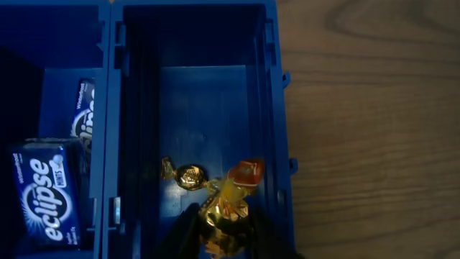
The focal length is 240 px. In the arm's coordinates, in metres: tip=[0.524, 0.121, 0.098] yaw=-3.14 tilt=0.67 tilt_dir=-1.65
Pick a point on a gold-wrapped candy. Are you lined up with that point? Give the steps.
Gold-wrapped candy: pixel (189, 176)
Spot straight below the gripper: (229, 204)
Gap right in the picture: about -0.027 m
Gap up in the picture: about 0.009 m
Picture right, in the arm's axes = (cos(yaw), sin(yaw)) = (cos(-3.14), sin(-3.14)) = (-1.000, -0.002)
Picture up, in the arm's axes = (-sin(yaw), cos(yaw)) = (0.002, -1.000)
Move = gap right * picture right + gap up * picture up = -0.027 * (-1.000, -0.002) + 0.009 * (0.002, -1.000) = (0.027, -0.009) m
Target = tip + move = (0.524, 0.121) + (0.027, -0.009) = (0.551, 0.112) m
Length of the move = sqrt(0.027^2 + (-0.009)^2) = 0.028 m
Lined up (within 0.02 m)? 0.028 >= 0.02, so no
